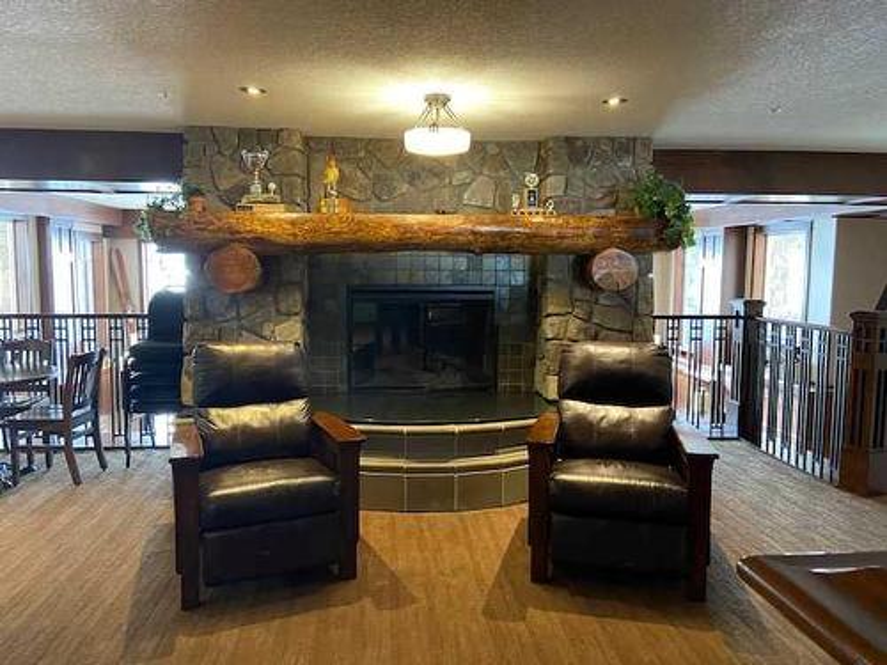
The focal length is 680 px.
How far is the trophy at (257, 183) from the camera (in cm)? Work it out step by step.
Opposite edges: (259, 148), (259, 208)
Actual size ≈ 38.1 cm
Size in pixels = 208 - 148 = 60 px
Distance = focal length * actual size / size in pixels = 680 * 38.1 / 60 = 431.8 cm
